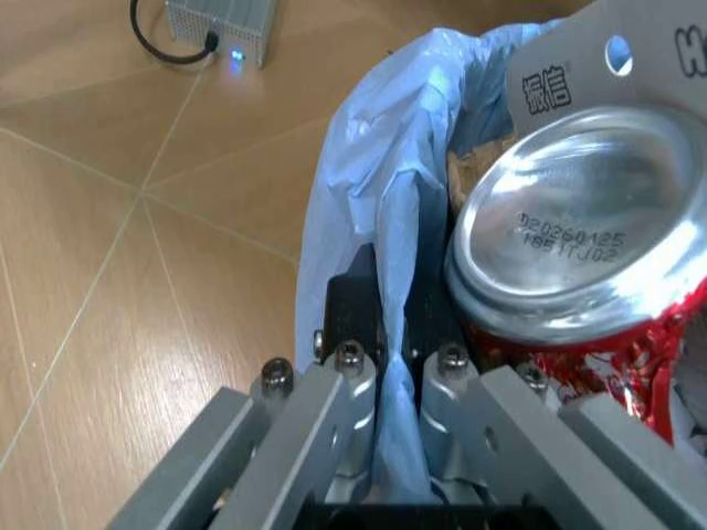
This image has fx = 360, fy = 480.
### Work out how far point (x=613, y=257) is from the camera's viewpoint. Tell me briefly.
It's 3.4 in away.

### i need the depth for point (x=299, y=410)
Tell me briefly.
Its depth is about 2.8 in.

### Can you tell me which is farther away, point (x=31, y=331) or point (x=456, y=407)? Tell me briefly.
I think point (x=31, y=331).

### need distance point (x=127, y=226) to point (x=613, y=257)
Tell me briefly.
Best guess: 18.9 in.

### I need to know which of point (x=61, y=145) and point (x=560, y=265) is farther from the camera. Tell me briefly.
The more distant is point (x=61, y=145).

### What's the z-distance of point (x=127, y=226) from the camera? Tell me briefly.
16.9 in or so.

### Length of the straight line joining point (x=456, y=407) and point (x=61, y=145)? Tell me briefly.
21.5 in

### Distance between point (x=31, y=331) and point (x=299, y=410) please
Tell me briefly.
Close to 17.6 in.

